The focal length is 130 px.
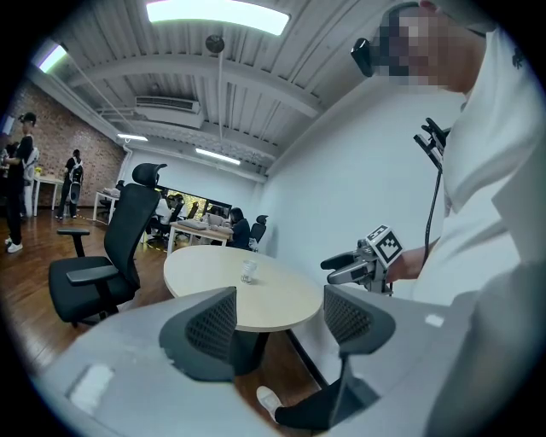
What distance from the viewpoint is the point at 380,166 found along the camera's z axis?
0.697 m

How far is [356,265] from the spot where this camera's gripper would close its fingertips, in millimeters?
215

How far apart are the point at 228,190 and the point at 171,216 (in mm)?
2134

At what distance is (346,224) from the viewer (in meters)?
0.905

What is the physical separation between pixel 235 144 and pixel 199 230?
7.777 ft

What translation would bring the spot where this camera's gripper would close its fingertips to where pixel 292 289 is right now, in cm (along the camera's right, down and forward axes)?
(8.9, 34.3, 56.4)

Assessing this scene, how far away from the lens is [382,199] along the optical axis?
663 mm

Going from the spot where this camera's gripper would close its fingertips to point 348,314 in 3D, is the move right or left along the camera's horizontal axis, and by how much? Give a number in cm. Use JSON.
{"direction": "right", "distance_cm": 3.5}

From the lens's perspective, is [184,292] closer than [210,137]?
Yes

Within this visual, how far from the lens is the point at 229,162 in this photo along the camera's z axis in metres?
3.810

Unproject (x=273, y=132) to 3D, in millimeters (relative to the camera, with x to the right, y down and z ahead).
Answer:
(-37, -1902, 2493)

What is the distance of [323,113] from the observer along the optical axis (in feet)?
4.464

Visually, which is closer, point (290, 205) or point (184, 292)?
point (184, 292)

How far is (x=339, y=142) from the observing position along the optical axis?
112.3cm

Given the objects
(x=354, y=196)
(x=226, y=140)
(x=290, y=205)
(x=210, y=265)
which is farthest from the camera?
(x=226, y=140)

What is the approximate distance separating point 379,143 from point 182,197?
3.594 m

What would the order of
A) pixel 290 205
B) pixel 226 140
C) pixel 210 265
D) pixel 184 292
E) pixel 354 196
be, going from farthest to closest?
pixel 226 140
pixel 290 205
pixel 354 196
pixel 210 265
pixel 184 292

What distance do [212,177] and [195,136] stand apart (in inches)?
55.21

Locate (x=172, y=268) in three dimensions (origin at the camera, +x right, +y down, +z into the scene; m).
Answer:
(-0.495, 0.235, 0.506)

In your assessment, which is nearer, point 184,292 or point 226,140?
point 184,292

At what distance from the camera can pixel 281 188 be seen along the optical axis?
2.426 meters

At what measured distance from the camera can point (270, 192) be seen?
3.121 metres

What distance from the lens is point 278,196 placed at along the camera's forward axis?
246.6 cm

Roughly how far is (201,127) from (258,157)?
1.788 metres

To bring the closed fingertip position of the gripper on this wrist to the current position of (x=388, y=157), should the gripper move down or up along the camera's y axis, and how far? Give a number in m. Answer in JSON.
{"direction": "up", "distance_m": 0.465}

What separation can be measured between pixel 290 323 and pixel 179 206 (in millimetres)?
3020

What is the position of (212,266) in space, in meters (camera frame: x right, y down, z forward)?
(-0.368, 0.274, 0.684)
